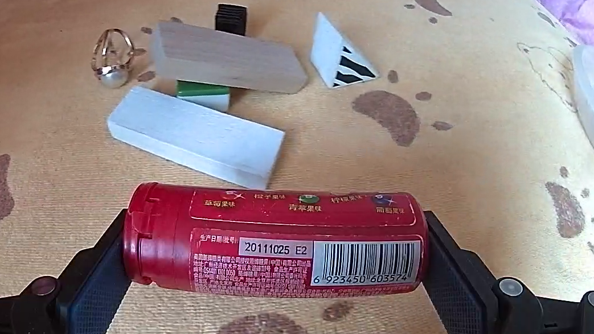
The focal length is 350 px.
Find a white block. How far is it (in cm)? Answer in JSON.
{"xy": [210, 141], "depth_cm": 16.8}
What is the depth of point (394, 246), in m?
0.091
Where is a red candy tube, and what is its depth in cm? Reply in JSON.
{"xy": [197, 239], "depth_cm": 9.0}
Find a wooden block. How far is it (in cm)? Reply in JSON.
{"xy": [184, 52], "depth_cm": 16.4}
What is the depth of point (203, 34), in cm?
18.1
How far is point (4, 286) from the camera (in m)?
0.114
